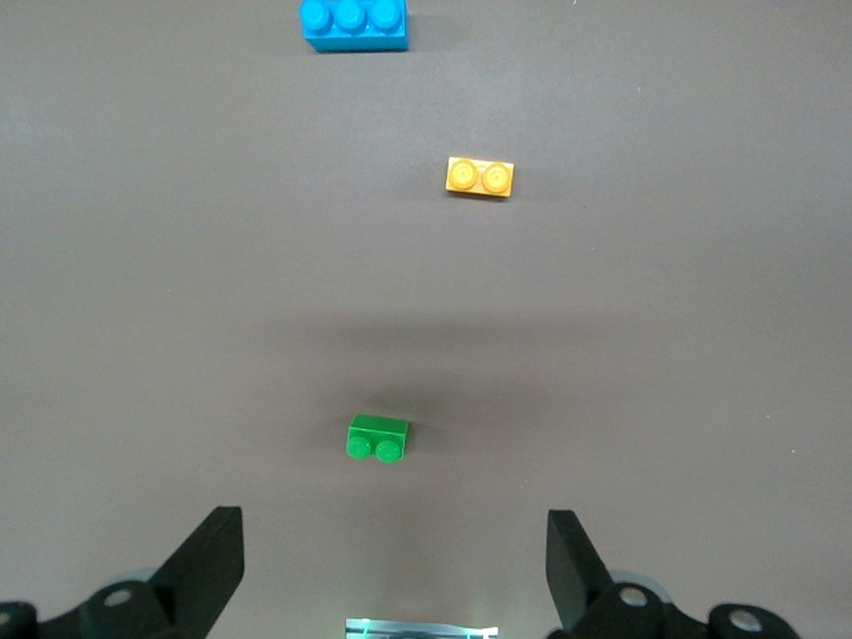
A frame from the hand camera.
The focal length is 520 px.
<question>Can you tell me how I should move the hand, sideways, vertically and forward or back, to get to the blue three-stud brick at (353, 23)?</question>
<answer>5.9 cm to the left, 30.4 cm up, 31.9 cm forward</answer>
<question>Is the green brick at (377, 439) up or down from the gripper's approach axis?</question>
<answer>down</answer>
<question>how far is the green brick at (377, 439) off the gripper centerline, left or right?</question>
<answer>4.7 cm to the left</answer>
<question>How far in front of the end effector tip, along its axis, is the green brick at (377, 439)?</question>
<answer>38.7 cm</answer>
